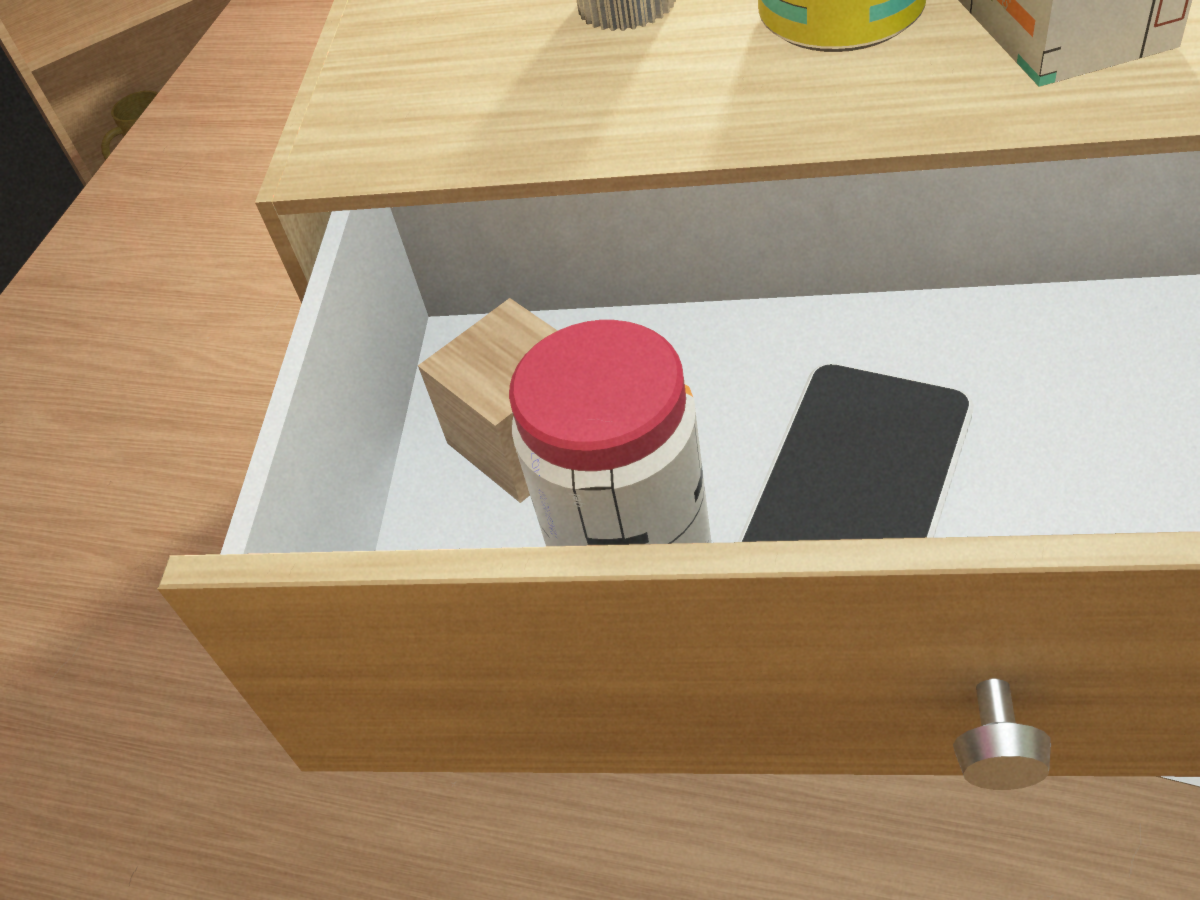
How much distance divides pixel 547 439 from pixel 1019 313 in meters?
0.271

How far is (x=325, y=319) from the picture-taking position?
1.522 feet

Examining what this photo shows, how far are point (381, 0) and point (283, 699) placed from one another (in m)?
0.317

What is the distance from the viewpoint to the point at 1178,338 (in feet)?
1.713

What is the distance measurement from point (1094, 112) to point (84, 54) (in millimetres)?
1433

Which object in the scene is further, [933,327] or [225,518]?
[225,518]

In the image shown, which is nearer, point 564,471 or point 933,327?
point 564,471

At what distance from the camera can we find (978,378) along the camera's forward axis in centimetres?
52.4

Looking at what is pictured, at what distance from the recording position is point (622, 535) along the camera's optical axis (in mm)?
413

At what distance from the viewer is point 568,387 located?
39.7 cm

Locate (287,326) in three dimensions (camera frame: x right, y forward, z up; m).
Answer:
(-0.222, 0.840, 0.088)

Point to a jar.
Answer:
(609,438)

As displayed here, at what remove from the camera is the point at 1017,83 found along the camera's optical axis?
0.431 metres

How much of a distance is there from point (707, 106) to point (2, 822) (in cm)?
51.3

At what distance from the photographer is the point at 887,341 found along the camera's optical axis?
0.546 m

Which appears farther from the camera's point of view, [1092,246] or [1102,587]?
[1092,246]

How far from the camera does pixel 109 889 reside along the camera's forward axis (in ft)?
1.938

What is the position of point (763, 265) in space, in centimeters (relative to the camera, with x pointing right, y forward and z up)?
(7.7, 55.8, 8.7)
